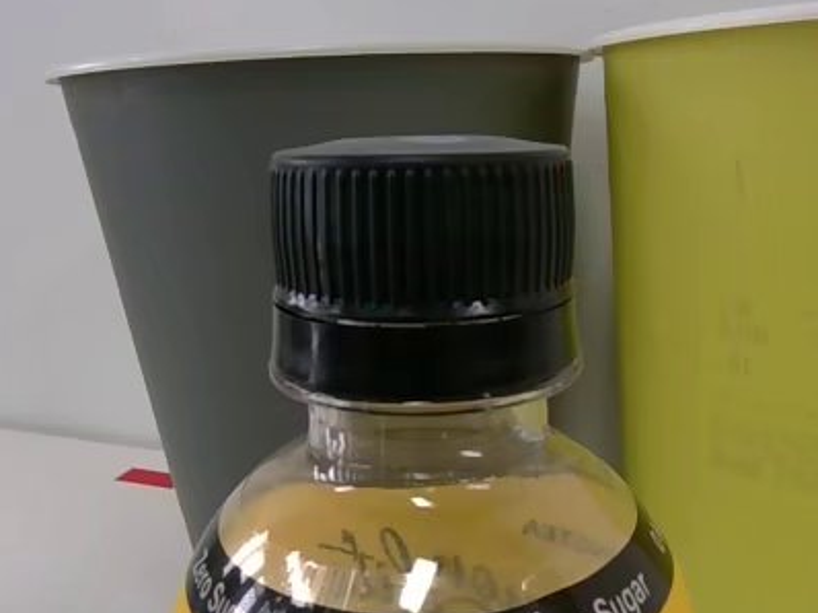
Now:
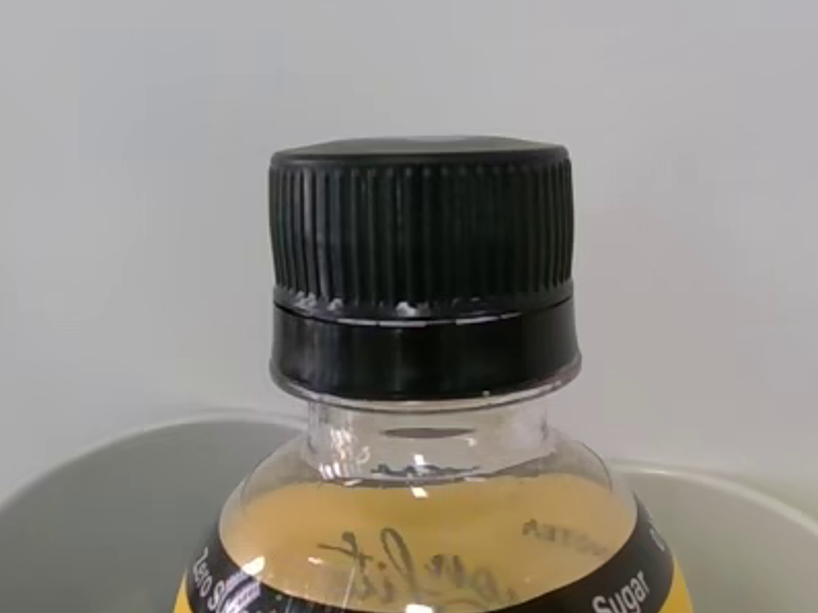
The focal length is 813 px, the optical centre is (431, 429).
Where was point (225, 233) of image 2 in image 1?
out of view
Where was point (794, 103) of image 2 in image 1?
out of view
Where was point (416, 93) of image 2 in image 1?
out of view
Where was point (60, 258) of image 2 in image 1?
out of view
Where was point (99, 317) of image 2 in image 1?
out of view
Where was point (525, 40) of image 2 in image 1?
out of view
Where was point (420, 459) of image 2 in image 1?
moved
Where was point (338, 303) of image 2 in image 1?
moved
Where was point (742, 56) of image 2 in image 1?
out of view
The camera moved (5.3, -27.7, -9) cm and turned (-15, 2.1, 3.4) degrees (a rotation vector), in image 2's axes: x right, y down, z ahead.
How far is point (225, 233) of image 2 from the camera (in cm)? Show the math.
Match in image 1: out of view, so can't triangulate
Estimated depth ≈ 37.4 cm
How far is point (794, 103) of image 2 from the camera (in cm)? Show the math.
Match in image 1: out of view, so can't triangulate
Estimated depth ≈ 28.3 cm
